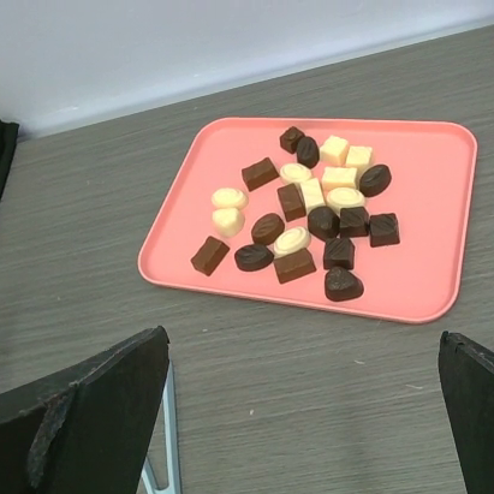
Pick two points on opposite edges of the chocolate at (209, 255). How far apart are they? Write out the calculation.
True span ≈ 3.5 cm
Opposite edges: (198, 271), (220, 241)
Span in the image = √((220 − 198)² + (271 − 241)²) = 37 px
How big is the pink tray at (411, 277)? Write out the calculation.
True span ≈ 30.6 cm
Opposite edges: (172, 184), (465, 228)
Span in the image = √((465 − 172)² + (228 − 184)²) = 296 px
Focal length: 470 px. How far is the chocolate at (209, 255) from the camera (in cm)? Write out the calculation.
Distance = focal length × true span ÷ span in the image = 470 × 3.5 ÷ 37 = 44.5 cm
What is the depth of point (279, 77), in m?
0.574
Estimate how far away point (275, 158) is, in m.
0.506
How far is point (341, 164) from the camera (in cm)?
47.4
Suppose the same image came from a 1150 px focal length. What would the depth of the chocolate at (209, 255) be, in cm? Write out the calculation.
Distance = focal length × true span ÷ span in the image = 1150 × 3.5 ÷ 37 = 108.8 cm
